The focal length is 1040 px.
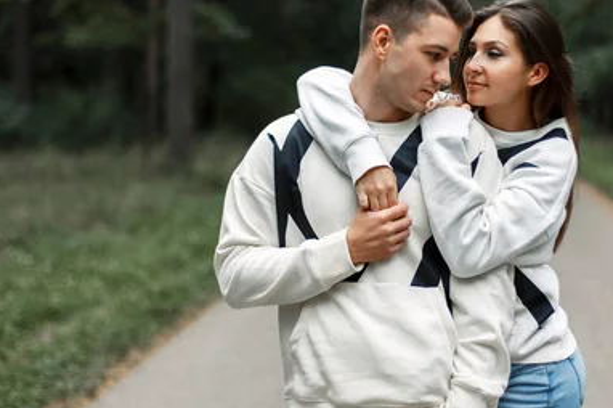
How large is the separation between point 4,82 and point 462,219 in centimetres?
3863

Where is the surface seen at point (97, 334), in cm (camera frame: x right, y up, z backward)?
(-159, -99, -797)

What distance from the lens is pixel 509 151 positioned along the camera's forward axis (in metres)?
2.42

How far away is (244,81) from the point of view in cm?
3670

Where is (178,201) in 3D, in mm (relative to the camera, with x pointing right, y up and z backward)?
(-2087, 40, -17103)

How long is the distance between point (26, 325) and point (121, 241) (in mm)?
4272

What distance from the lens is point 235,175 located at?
2268 millimetres

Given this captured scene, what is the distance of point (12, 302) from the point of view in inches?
347

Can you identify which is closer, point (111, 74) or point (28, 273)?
point (28, 273)

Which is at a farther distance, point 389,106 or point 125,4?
point 125,4

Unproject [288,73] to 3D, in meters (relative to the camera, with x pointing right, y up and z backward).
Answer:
(-0.67, 4.80, -38.04)

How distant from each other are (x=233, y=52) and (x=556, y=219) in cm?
3652

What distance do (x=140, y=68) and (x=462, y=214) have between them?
40344 mm

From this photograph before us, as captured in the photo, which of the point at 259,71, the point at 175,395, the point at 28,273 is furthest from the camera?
the point at 259,71

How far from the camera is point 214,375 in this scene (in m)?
7.12

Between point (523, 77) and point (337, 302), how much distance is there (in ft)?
2.36

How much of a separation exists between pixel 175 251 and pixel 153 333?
3609 millimetres

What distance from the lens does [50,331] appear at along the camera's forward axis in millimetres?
8275

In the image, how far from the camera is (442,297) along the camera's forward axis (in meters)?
2.13

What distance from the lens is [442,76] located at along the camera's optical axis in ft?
7.08

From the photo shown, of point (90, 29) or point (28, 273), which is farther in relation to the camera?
point (90, 29)

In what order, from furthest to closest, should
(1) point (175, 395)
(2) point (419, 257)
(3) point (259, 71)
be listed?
(3) point (259, 71), (1) point (175, 395), (2) point (419, 257)

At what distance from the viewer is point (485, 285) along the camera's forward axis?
215 centimetres
